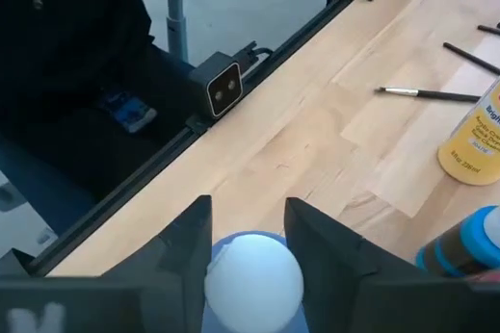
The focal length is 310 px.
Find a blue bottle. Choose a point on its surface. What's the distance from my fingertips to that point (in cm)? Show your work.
Where the fingertips would meet: at (255, 227), depth ≈ 10.9 cm
Blue bottle: at (487, 243), depth ≈ 15.6 cm
Forward = object depth - fingertip depth = 15.6 - 10.9 = 4.7 cm
Right of the fingertips ≈ 12.2 cm
Down from the fingertips ≈ 1.7 cm
Distance = sqrt(forward^2 + right^2 + down^2) = sqrt(4.7^2 + 12.2^2 + 1.7^2) = 13.2 cm
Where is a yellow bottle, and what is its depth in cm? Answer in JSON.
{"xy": [491, 140], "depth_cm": 21.5}
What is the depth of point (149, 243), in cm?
7.0
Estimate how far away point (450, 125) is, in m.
0.288
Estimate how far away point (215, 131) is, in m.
0.314
